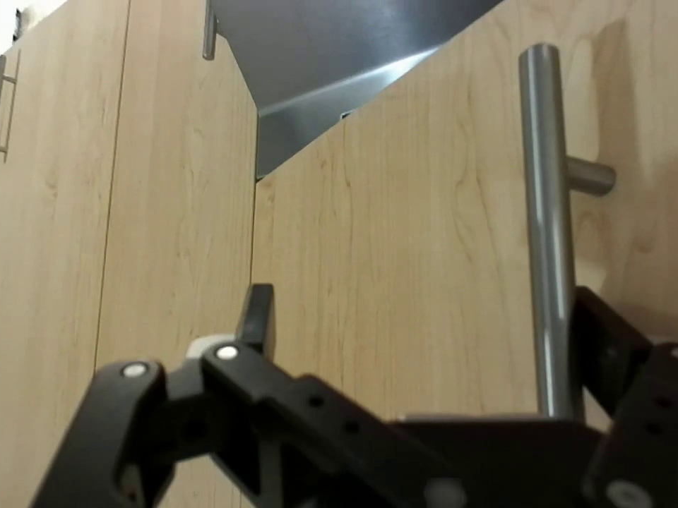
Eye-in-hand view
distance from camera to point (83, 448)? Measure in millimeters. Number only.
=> 84
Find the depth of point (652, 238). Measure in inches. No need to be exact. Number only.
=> 11
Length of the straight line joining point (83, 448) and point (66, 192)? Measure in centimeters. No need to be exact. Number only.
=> 72
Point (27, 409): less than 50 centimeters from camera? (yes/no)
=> no
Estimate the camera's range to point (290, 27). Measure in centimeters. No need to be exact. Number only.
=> 40
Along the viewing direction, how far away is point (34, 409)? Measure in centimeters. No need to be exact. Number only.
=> 66
